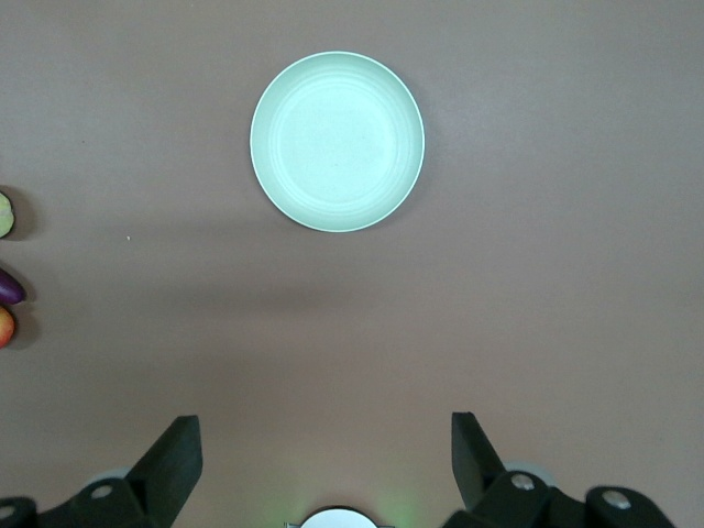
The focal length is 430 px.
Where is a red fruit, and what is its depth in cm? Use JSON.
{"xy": [6, 318], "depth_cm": 60.7}
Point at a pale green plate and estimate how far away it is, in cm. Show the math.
Location: (338, 142)
Edges: (275, 79), (400, 204)
Size in the image = √((400 - 275)² + (204 - 79)²) = 177 px
True size ≈ 22.4 cm
Distance from the camera = focal length × true size / size in the image = 430 × 22.4 / 177 = 54.4 cm
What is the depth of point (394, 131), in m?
0.559
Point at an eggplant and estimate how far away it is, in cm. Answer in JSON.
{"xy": [13, 294], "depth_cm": 60.4}
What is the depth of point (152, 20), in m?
0.535
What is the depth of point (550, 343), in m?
0.626
